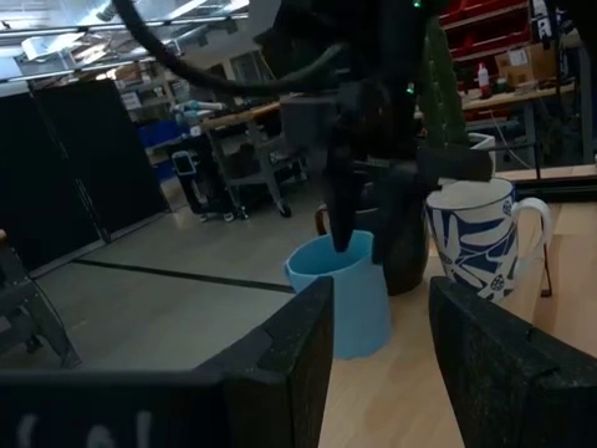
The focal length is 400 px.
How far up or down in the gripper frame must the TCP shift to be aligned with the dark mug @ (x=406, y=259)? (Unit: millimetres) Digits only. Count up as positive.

-125

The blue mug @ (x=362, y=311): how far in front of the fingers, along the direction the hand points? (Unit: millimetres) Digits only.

214

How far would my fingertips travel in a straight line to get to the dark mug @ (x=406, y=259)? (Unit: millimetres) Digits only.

329

